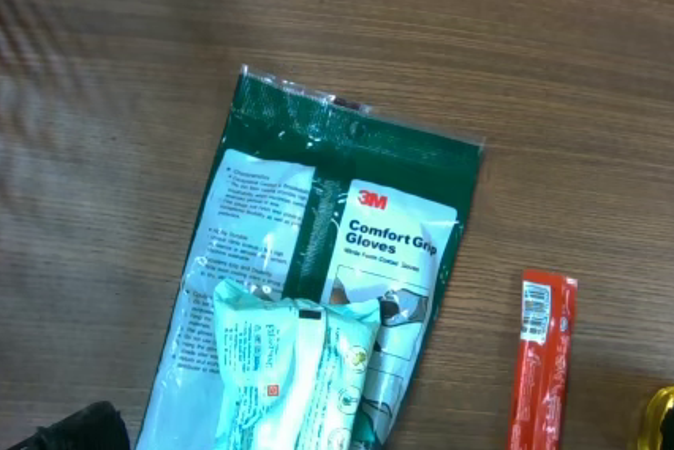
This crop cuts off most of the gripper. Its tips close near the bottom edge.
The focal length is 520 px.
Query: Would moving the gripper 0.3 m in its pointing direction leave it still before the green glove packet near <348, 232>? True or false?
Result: false
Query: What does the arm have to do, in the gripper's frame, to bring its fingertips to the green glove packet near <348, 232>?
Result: left 0.024 m, then down 0.039 m, then forward 0.176 m
